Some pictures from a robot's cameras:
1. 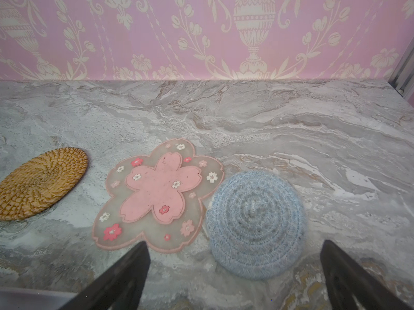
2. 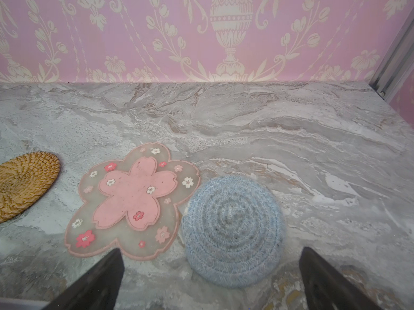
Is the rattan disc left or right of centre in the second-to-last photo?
left

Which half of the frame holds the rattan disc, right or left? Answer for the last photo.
left

